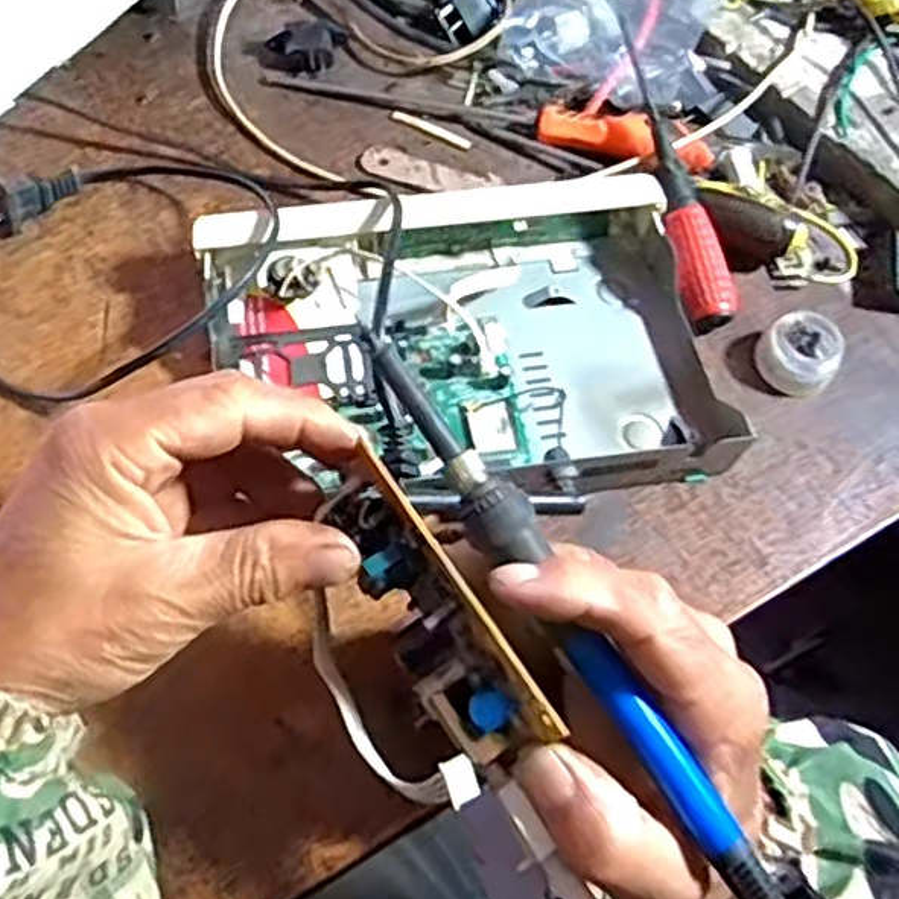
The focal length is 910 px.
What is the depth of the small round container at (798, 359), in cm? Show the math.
Edge pixels: (752, 353), (845, 353)
Real size ≈ 4.3 cm
Size in the image = 845 - 752 = 93 px
Distance = focal length * real size / size in the image = 910 * 4.3 / 93 = 42.1 cm
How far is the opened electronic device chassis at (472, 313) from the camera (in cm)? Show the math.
Edge pixels: (215, 368), (688, 320)
Real size ≈ 21.4 cm
Size in the image = sqrt((688 - 215)^2 + (368 - 320)^2) = 475 px
Distance = focal length * real size / size in the image = 910 * 21.4 / 475 = 41.0 cm
